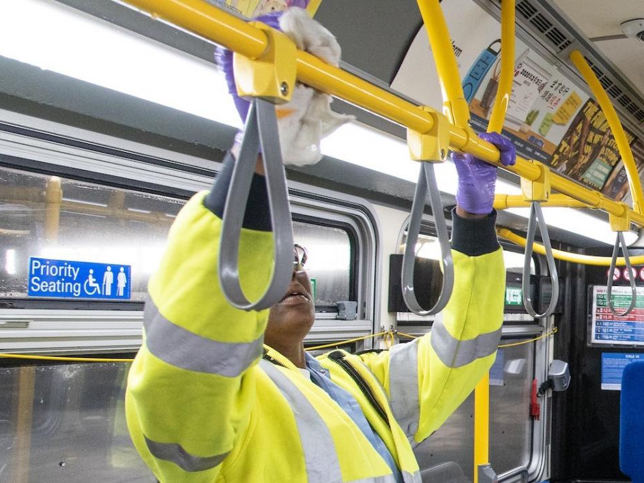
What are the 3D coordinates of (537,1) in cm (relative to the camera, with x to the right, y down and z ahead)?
(75, -84, 238)

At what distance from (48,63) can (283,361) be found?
0.91m

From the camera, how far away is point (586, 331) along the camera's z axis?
552 cm

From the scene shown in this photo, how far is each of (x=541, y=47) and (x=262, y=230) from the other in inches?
86.8

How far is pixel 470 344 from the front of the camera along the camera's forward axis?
1.79 m

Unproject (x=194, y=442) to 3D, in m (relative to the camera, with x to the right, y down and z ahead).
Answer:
(-0.21, 0.33, 1.13)

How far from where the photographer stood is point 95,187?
7.39 feet

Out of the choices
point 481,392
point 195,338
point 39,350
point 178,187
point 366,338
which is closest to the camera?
point 195,338

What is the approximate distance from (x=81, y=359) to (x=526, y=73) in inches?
85.5

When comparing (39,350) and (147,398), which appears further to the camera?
(39,350)

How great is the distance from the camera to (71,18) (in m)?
1.44

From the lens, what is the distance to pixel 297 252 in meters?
2.15

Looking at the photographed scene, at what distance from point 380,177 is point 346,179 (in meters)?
0.18

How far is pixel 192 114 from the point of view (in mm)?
2058

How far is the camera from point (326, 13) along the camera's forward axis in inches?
89.4

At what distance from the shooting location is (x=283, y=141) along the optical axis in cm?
94

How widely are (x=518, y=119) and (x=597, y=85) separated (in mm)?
819

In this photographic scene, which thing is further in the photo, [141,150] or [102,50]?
[141,150]

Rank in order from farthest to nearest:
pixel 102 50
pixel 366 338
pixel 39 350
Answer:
pixel 366 338, pixel 39 350, pixel 102 50

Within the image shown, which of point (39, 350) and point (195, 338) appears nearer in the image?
point (195, 338)

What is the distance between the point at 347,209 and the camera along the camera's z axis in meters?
3.25

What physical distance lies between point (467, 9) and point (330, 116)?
1730 millimetres

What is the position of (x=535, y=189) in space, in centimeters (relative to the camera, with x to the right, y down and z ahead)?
(54, -13, 173)
